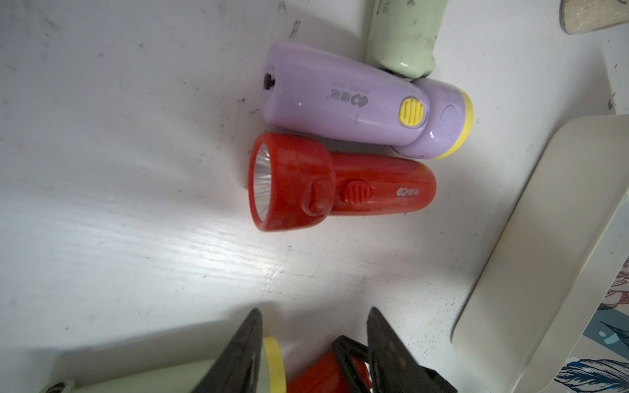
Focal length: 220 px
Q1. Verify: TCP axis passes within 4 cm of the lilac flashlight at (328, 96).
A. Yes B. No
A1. B.

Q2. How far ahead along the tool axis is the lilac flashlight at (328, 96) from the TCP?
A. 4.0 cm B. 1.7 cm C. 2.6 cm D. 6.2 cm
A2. A.

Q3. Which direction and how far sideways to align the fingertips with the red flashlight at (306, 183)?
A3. Left by 0.3 cm

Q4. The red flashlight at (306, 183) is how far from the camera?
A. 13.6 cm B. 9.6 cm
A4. B.

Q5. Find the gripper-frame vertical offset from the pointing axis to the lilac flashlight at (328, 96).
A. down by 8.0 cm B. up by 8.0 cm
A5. B.

